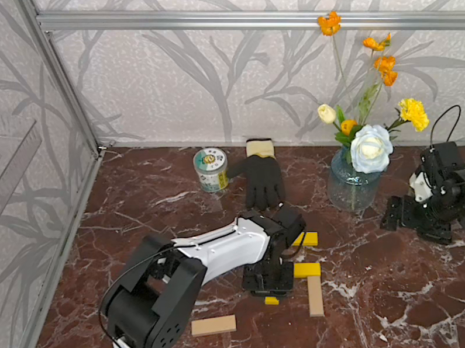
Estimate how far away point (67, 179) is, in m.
1.143
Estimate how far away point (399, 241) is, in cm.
103.7
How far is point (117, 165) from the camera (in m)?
1.195
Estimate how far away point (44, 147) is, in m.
1.039
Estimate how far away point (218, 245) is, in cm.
59.8
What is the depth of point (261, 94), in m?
1.148
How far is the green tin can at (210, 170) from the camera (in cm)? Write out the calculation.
Real size ≈ 12.1 cm
Opposite edges: (207, 146), (214, 193)
Apparent size = √((214 − 207)² + (193 − 146)²) = 48 px
Focal length ≈ 430 px
Distance = focal length × real size / apparent size = 430 × 12.1 / 48 = 108.4 cm
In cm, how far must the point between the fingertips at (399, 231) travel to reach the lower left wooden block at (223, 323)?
41.3
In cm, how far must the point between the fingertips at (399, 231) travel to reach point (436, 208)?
16.8
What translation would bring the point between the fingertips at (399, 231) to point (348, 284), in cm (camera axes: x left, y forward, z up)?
9.7, 6.3, -12.5
